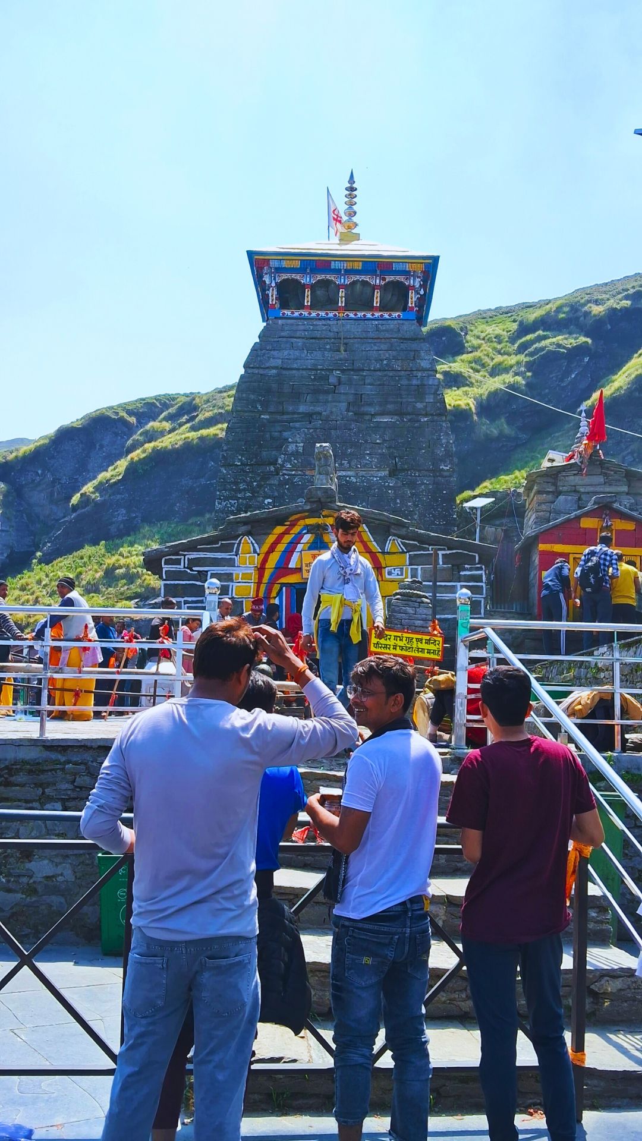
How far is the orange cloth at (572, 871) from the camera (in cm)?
418.4
